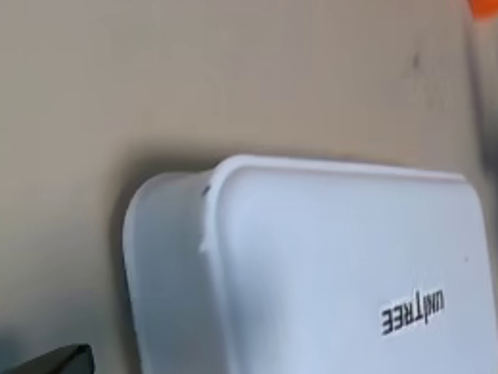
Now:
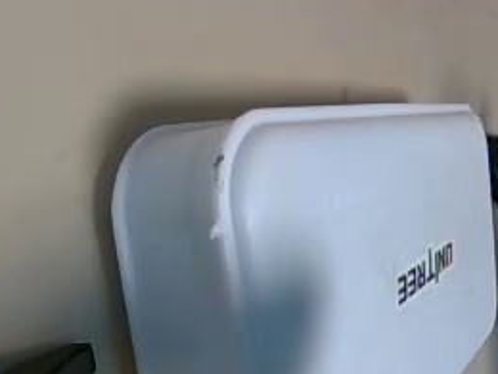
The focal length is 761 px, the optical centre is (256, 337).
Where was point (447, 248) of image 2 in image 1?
[436, 295]
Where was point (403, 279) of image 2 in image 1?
[388, 313]
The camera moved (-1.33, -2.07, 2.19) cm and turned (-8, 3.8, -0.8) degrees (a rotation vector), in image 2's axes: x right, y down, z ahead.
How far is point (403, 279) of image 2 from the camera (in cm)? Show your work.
Same point in image 1: (388, 313)
Lens distortion: small
With the camera's turn undone = (388, 313) rotated by (8, -3.8, 0.8) degrees = (339, 208)
Parallax in y = 208 − 279 = -71 px
Pixels from centre = 208 − 337 = -129 px
Depth = (focal length × move down − pixels from centre × move ahead) ÷ parallax = (761 × (-2.07) − (-129) × 2.19) ÷ (-71) = (-1575.27 − (-282.51)) ÷ (-71) = -1292.76 ÷ (-71) = 18.2 cm
